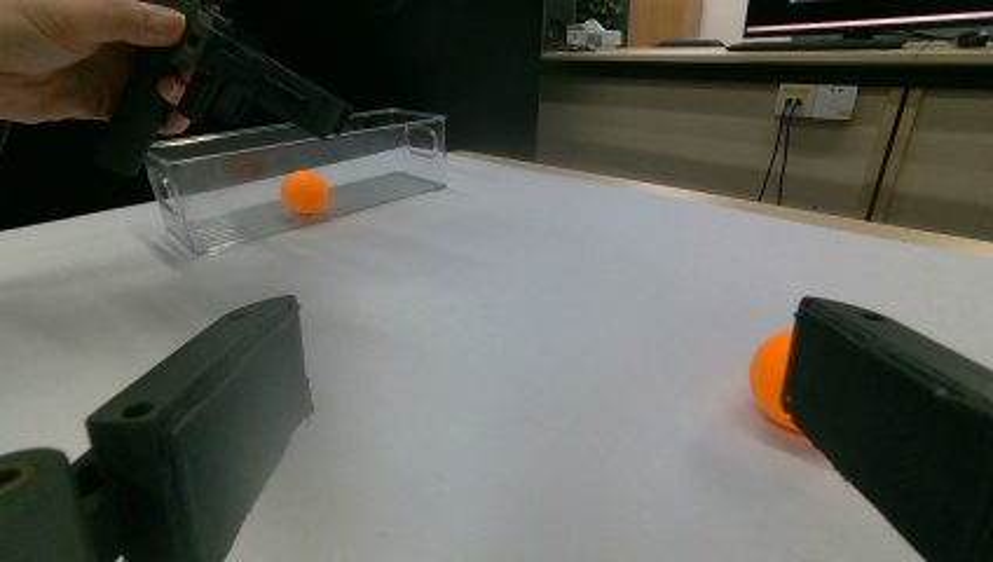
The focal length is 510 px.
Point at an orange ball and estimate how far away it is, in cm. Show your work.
Pixel: (305, 193)
Opposite edges: (282, 192), (329, 192)
Apparent size = 329 − 282 = 47 px
True size ≈ 3.8 cm
Distance from the camera = focal length × true size ÷ apparent size = 510 × 3.8 ÷ 47 = 41.2 cm
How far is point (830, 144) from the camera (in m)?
1.31
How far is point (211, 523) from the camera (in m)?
0.06
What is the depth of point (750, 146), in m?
1.44
